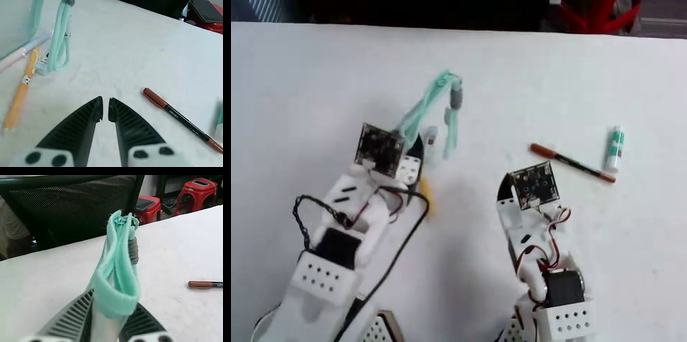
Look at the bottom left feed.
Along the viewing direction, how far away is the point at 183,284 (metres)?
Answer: approx. 0.298 m
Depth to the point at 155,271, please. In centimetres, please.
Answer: approx. 32.5 cm
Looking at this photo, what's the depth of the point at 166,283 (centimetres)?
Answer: approx. 30.3 cm
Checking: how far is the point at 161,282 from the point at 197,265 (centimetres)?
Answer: approx. 8.8 cm
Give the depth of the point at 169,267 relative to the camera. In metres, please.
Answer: approx. 0.330 m
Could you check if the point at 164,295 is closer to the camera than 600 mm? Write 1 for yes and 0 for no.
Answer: 1
